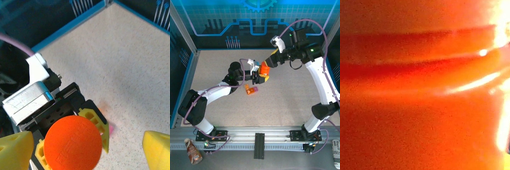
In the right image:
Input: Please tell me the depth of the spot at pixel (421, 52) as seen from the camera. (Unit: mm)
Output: 46
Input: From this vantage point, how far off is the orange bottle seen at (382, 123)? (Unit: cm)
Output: 4.5
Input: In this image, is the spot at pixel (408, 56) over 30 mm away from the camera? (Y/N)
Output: Y.
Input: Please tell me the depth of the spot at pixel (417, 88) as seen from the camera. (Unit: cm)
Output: 4.6
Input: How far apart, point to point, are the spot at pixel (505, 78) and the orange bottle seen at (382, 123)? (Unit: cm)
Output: 2.7
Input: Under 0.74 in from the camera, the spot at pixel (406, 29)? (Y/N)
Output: N.
